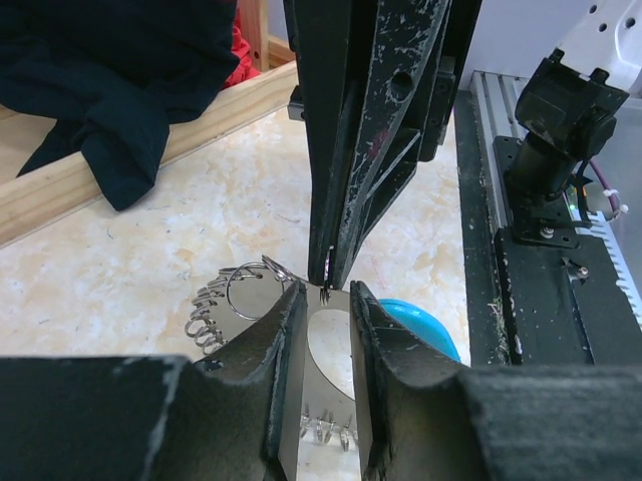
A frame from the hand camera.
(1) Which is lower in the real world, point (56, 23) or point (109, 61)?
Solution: point (109, 61)
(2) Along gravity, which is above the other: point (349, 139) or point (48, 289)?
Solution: point (349, 139)
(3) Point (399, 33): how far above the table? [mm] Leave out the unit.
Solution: 259
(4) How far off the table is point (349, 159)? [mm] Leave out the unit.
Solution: 219
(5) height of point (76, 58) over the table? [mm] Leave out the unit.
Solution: 110
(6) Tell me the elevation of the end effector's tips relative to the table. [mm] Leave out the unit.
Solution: 180
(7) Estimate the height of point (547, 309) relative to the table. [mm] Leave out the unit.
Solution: 0
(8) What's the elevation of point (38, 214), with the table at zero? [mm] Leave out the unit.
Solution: 18
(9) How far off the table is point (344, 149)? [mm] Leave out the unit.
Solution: 222
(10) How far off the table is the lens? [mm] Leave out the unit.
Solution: 304
